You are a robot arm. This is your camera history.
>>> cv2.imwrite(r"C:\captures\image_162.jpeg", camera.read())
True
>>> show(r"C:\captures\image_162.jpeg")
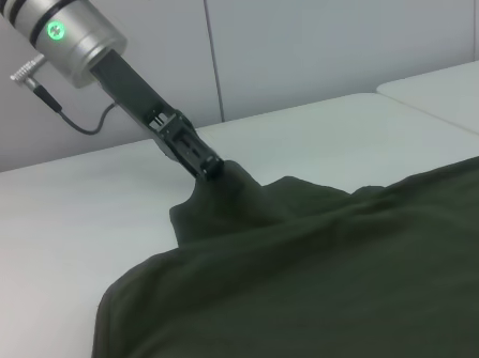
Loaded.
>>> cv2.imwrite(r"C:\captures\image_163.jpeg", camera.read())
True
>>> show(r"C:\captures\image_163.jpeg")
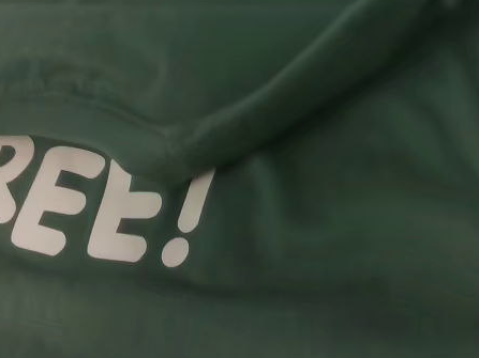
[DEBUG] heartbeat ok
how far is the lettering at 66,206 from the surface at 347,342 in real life That's roughly 153 mm.
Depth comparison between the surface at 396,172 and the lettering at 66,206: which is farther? That's the lettering at 66,206.
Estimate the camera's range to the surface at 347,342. 237 mm.
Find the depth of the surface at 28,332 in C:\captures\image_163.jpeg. About 293 mm.
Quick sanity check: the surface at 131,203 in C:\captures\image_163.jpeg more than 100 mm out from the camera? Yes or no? yes
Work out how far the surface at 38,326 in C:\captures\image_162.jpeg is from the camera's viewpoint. I'd say 455 mm.
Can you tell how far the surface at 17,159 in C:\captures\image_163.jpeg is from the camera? Close to 342 mm.
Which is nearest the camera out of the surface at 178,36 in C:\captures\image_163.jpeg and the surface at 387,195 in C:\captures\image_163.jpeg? The surface at 387,195 in C:\captures\image_163.jpeg is the nearer one.
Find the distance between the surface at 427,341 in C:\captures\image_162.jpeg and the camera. The depth is 380 mm.
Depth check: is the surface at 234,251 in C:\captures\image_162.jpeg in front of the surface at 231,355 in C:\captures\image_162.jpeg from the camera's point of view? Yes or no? no
